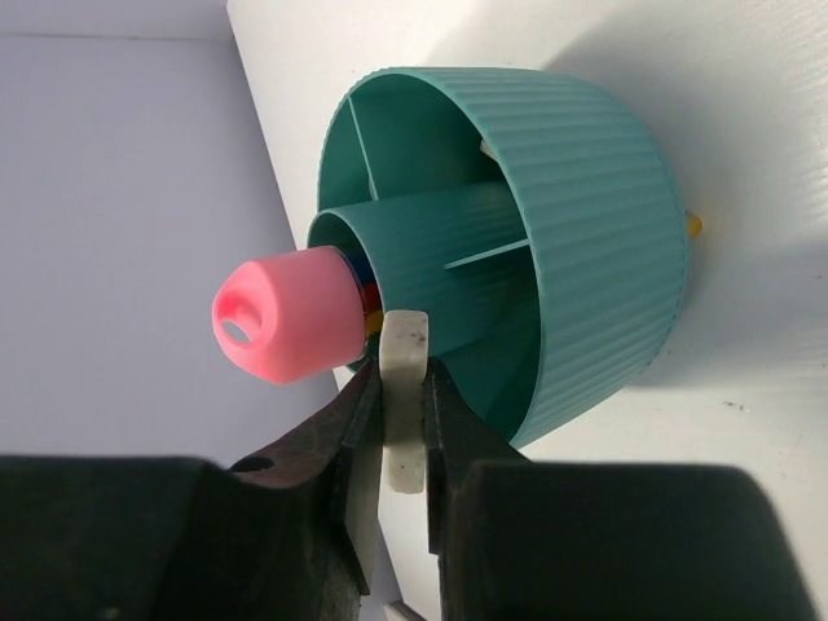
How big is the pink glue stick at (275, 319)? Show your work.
Real size ≈ 4.7 cm
Opposite edges: (216, 335), (361, 298)
Apparent size = √((361 - 216)² + (335 - 298)²) = 150 px
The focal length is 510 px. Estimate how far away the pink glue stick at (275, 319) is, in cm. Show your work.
Depth = focal length · real size / apparent size = 510 · 4.7 / 150 = 16.0 cm
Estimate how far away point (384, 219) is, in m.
0.166
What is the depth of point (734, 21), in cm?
16.2
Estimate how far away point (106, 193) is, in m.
0.527
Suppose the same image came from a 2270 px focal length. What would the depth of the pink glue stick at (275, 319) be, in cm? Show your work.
Depth = focal length · real size / apparent size = 2270 · 4.7 / 150 = 71.1 cm
